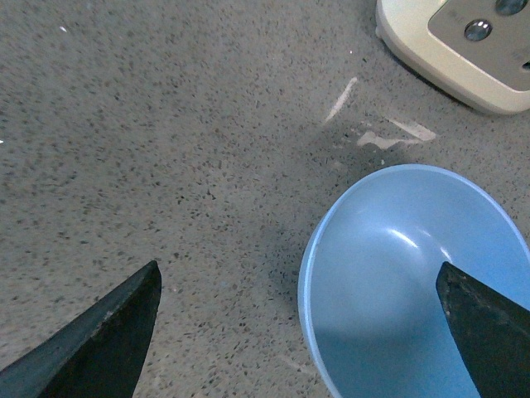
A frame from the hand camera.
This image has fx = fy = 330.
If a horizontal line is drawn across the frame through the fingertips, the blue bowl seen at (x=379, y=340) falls below it.
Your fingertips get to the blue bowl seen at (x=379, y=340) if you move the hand 0.060 metres right, 0.099 metres down and 0.052 metres forward.
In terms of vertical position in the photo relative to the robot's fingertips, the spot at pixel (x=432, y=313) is further down.
